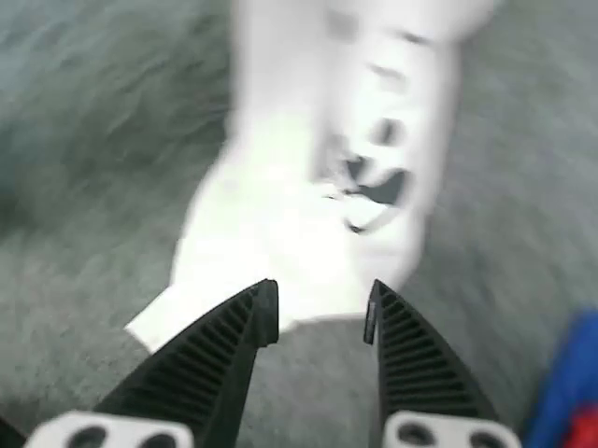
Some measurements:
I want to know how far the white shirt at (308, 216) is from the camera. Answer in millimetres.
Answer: 246 mm
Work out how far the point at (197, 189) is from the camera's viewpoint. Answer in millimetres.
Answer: 236 mm
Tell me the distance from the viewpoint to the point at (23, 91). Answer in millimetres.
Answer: 221 mm
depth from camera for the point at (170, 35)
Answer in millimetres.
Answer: 230 mm
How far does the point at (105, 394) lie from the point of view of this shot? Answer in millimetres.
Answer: 236 mm
